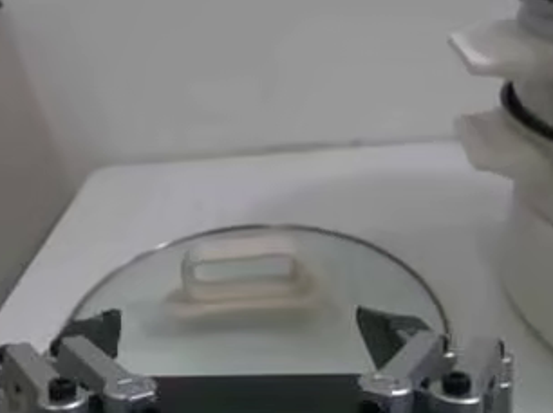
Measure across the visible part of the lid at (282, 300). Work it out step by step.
Real size ≈ 27.6 cm
Endpoints: (85, 300), (436, 300)
Size in pixels = 436 - 85 = 351 px
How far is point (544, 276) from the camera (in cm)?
36.3
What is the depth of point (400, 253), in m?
0.505
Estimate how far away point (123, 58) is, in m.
0.720
